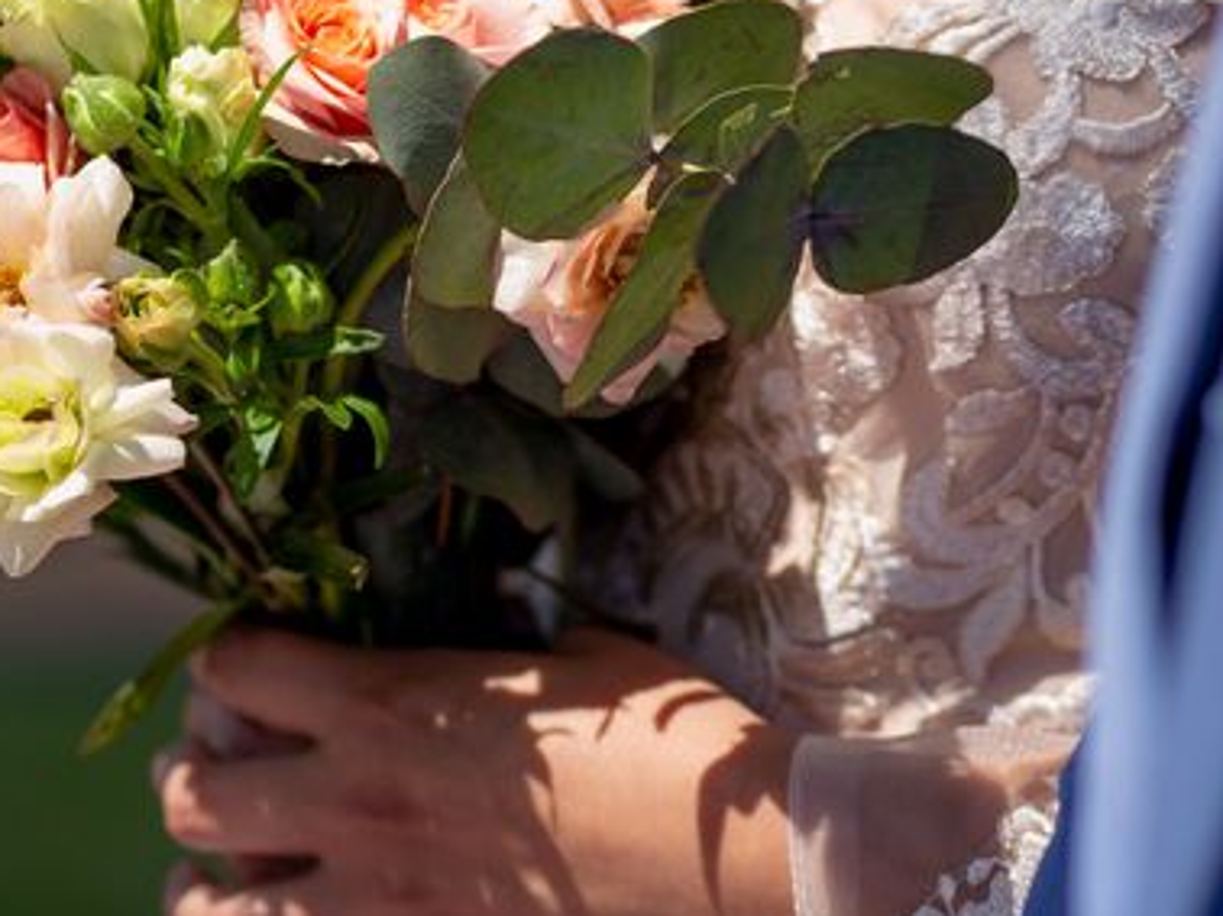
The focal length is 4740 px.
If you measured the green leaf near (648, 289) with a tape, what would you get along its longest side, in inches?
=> 2 in
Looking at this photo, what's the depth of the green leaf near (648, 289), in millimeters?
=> 896 mm
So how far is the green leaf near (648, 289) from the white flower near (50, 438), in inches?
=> 5 in
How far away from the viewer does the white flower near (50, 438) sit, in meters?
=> 0.91 m
